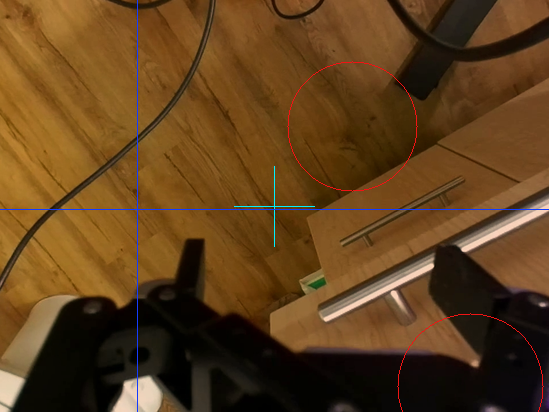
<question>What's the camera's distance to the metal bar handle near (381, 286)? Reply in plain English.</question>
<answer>It's roughly 22.3 centimetres from the lens.</answer>
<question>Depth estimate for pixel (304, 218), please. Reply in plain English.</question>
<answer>About 104.5 centimetres.</answer>
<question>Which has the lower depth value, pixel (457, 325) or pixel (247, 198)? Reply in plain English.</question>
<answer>Pixel (457, 325) is nearer the lens.</answer>
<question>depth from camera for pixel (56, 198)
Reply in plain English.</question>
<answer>I'd estimate 100.4 centimetres.</answer>
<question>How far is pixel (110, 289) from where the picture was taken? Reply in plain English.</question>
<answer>It's 109.8 centimetres away.</answer>
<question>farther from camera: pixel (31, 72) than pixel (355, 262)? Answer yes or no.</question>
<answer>yes</answer>
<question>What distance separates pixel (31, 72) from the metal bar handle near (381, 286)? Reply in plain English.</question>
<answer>The distance is about 96.4 centimetres.</answer>
